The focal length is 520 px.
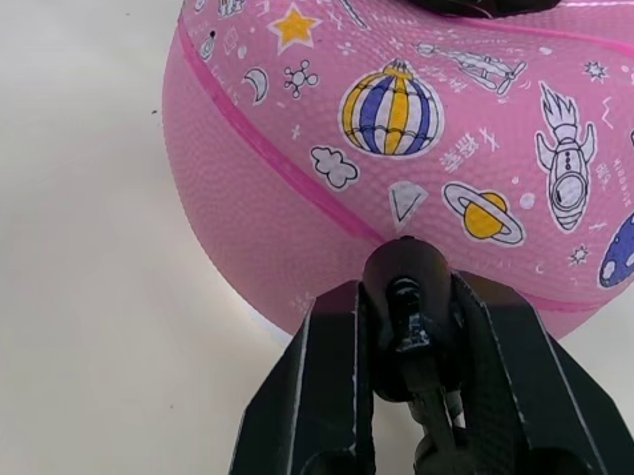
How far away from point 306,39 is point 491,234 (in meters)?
0.055

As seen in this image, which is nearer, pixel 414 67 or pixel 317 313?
pixel 317 313

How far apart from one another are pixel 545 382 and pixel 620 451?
11 millimetres

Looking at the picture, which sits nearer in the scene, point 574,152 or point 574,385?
point 574,385

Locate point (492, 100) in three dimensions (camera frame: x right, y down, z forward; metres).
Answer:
(0.035, -0.027, 0.104)

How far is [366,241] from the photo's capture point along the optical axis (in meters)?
0.109

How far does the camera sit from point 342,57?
0.108 meters

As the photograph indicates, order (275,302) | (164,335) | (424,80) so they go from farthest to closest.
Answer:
(164,335) → (275,302) → (424,80)

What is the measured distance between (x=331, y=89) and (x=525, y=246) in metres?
0.052

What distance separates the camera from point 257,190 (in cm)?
11.9

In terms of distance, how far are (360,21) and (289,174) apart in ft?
0.119

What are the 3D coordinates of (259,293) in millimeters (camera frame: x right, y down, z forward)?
(-15, 15, 140)

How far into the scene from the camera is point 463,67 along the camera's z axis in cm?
10.8

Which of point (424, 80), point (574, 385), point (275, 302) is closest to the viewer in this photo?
point (574, 385)

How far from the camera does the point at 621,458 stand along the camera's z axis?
0.057 metres

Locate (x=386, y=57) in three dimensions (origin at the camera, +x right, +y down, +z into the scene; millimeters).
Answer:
(14, -36, 107)

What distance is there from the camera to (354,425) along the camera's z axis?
0.062 meters

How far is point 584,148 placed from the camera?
10.7cm

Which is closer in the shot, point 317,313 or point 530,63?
point 317,313

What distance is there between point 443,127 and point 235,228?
0.056m

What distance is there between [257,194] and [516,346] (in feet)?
0.225

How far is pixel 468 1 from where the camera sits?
0.121 meters

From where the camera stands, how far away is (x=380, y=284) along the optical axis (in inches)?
3.52
